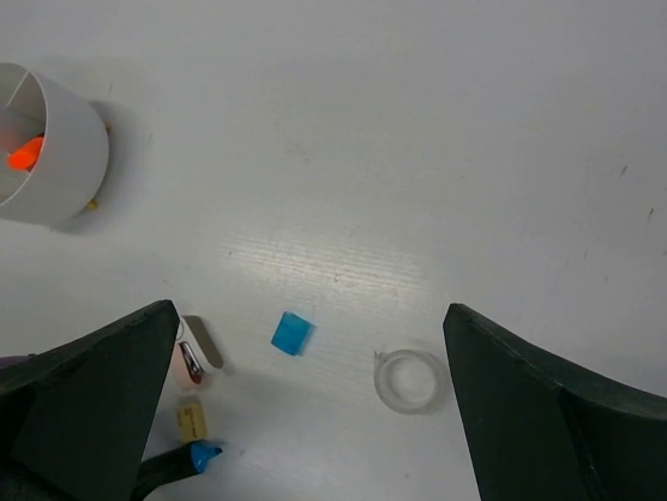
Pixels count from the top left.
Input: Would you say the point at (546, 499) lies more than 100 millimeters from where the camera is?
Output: no
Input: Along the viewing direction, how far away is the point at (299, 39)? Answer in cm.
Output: 45.1 centimeters
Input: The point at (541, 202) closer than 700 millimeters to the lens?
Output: yes
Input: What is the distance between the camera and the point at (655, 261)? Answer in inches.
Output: 13.2 inches
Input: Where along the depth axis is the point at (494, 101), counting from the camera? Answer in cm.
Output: 38.5 centimeters
